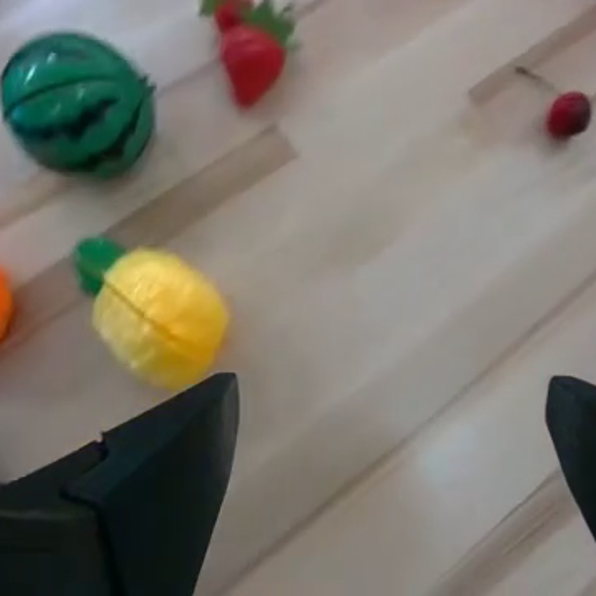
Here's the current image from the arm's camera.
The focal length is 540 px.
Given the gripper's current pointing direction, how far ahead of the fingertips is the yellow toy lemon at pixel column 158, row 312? 10.0 cm.
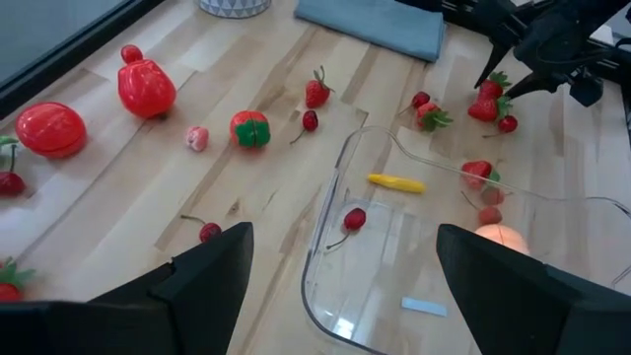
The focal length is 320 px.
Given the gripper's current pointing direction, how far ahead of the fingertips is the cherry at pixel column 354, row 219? 19.6 cm.
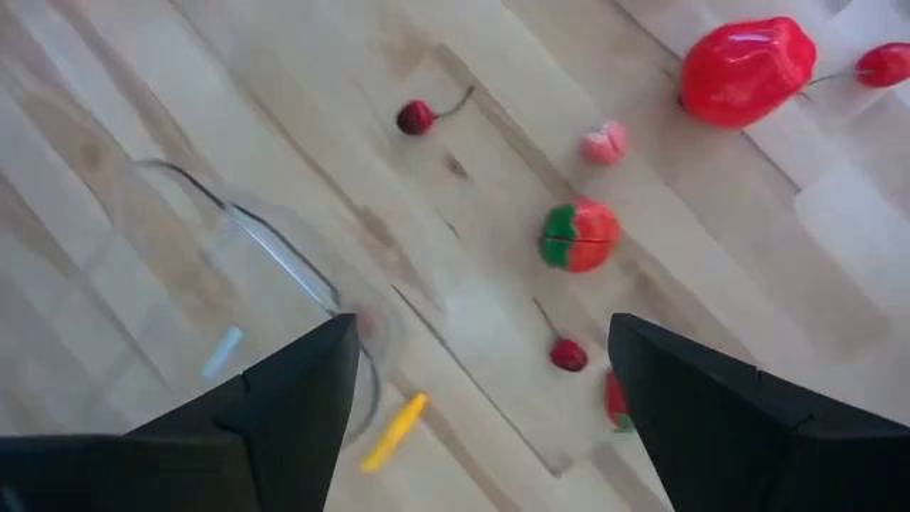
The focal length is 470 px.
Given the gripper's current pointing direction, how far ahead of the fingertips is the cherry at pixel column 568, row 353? 15.0 cm.
